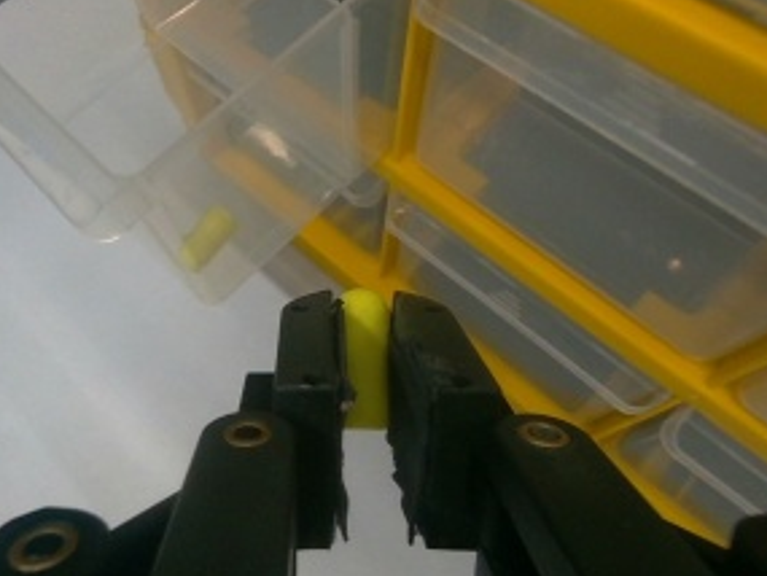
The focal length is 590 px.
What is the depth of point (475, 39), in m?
0.133
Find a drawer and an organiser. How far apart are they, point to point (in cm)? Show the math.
Drawer: pixel (528, 332), depth: about 20.7 cm
Organiser: pixel (243, 103), depth: about 12.8 cm
Gap in the image plane: about 10.7 cm
Depth gap = 20.7 - 12.8 = 7.9 cm
Distance = sqrt(gap in the image plane^2 + depth gap^2) = sqrt(10.7^2 + 7.9^2) = 13.3 cm
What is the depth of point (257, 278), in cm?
32.9
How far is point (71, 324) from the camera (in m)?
0.327
